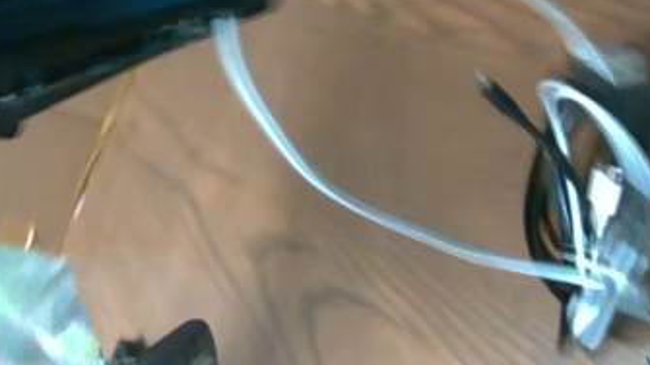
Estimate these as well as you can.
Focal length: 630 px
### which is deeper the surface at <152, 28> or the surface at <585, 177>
I'd go with the surface at <585, 177>.

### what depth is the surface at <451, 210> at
0.381 metres.

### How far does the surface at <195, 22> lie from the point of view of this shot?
Somewhere near 0.143 metres.

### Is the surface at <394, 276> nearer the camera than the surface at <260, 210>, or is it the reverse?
The surface at <394, 276> is the nearer one.

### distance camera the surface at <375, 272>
Somewhere near 0.423 metres.

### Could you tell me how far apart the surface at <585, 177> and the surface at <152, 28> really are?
It's about 0.244 metres.

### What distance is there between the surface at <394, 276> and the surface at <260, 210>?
Somewhere around 0.188 metres.

